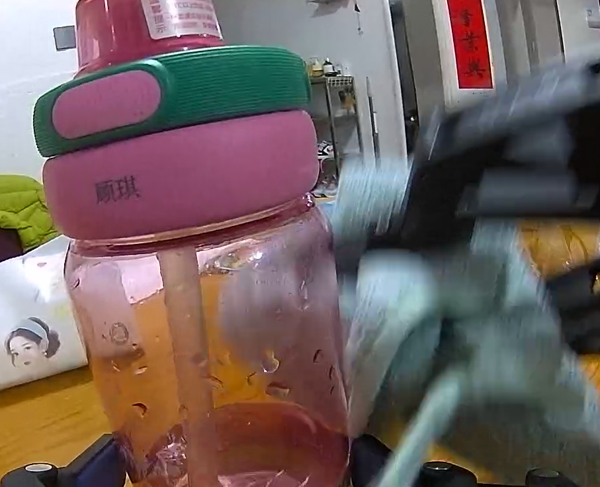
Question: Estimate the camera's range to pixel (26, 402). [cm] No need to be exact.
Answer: Pixel (26, 402) sits about 33 cm away.

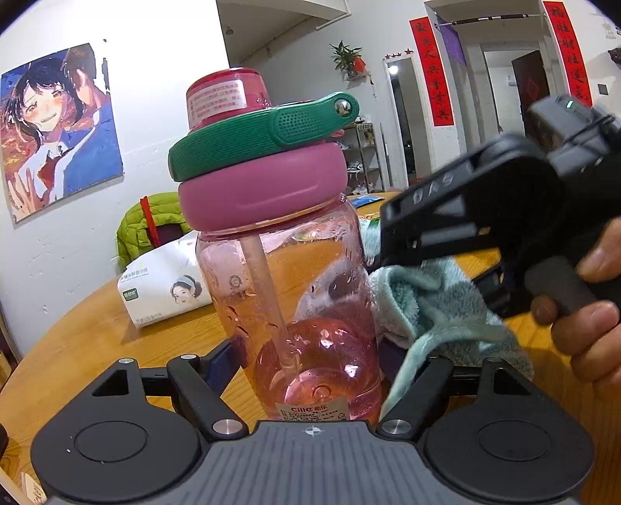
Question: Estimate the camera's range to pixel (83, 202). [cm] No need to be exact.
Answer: Pixel (83, 202) sits about 135 cm away.

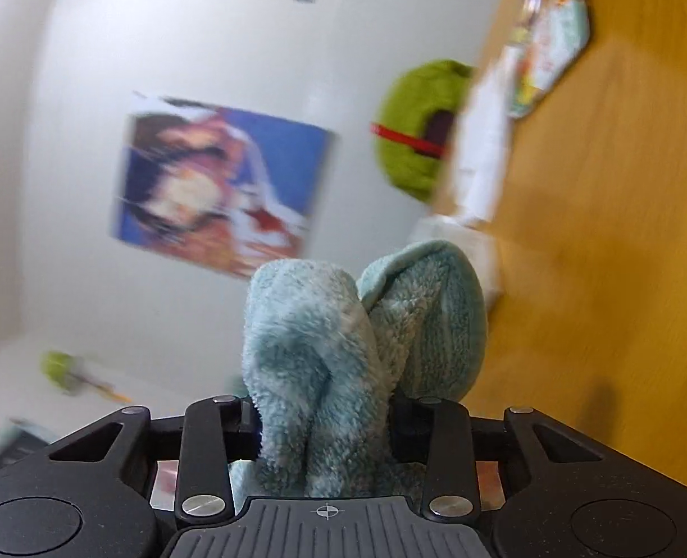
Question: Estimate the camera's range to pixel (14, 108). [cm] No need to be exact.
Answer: Pixel (14, 108) sits about 185 cm away.

